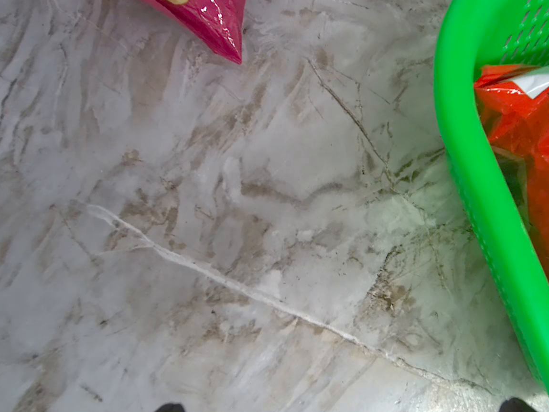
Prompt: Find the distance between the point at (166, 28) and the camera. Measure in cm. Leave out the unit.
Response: 26.1

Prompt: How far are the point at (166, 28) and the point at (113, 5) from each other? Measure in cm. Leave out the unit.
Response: 4.1

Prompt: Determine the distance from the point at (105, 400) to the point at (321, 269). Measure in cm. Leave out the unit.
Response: 15.8

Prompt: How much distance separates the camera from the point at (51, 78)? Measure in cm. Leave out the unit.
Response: 26.9

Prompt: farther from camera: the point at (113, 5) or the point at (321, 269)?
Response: point at (113, 5)

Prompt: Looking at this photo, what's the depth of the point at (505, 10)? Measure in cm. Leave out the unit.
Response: 13.4

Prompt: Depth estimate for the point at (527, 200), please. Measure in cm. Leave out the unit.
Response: 14.0

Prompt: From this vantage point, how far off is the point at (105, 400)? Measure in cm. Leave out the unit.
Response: 22.4

